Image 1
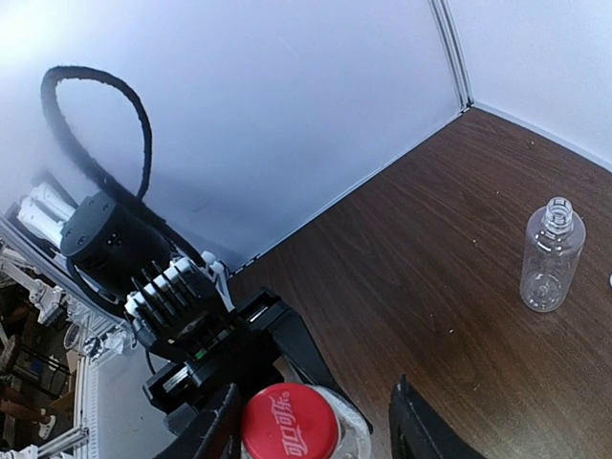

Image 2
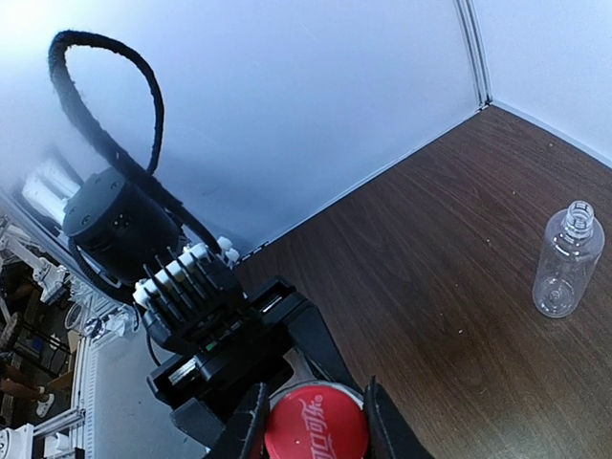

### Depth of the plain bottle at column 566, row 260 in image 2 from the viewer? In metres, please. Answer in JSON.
{"estimate_m": 0.249}

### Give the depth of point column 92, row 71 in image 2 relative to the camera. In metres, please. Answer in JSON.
{"estimate_m": 0.402}

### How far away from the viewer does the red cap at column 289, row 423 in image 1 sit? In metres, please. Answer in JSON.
{"estimate_m": 0.083}

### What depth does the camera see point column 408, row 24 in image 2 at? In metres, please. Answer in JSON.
{"estimate_m": 0.543}

